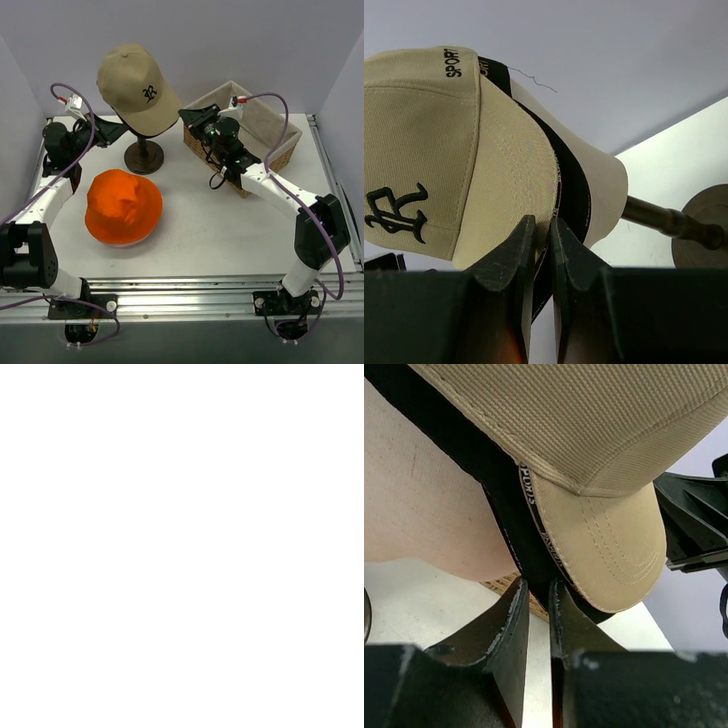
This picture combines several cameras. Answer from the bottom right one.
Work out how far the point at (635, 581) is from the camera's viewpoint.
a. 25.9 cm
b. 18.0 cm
b
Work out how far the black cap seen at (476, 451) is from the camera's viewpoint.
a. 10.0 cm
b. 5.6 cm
a
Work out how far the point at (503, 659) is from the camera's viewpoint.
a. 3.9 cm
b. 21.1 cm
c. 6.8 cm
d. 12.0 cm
c
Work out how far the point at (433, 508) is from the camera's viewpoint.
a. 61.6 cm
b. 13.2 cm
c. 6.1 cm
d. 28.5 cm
b
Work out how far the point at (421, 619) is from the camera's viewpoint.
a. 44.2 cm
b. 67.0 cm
a
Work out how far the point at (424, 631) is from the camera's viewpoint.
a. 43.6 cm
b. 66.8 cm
a
